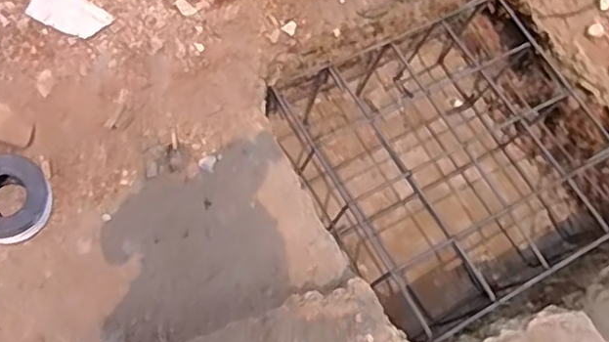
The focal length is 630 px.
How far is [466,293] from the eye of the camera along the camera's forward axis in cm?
250.1

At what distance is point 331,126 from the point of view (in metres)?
2.603

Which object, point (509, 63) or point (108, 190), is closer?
point (108, 190)

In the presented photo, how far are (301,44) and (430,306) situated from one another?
112.3cm

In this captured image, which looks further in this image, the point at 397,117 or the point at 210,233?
the point at 397,117

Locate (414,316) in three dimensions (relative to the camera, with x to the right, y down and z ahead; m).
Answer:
(0.407, 0.543, 2.477)

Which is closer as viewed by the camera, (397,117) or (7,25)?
(7,25)

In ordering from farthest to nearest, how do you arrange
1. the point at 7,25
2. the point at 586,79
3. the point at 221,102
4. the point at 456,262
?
the point at 456,262 > the point at 586,79 > the point at 221,102 > the point at 7,25

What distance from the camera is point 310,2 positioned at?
80.28 inches

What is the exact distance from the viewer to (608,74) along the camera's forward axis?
7.284ft

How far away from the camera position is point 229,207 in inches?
71.80

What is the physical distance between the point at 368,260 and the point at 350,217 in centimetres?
18.6

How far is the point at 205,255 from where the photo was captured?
177.3 centimetres

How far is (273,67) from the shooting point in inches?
85.58

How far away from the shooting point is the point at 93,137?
1.741 meters

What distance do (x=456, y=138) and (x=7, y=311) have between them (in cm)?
190.4

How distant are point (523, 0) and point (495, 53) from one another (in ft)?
1.209

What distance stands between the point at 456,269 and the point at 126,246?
4.499 feet

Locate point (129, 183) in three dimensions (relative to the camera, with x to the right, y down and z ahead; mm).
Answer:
(-497, 36, 1741)

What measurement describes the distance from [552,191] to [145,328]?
6.016 ft

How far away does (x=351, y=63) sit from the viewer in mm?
2583

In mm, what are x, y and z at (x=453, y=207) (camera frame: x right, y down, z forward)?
(598, 146, 2677)

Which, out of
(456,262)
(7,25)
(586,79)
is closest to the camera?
(7,25)
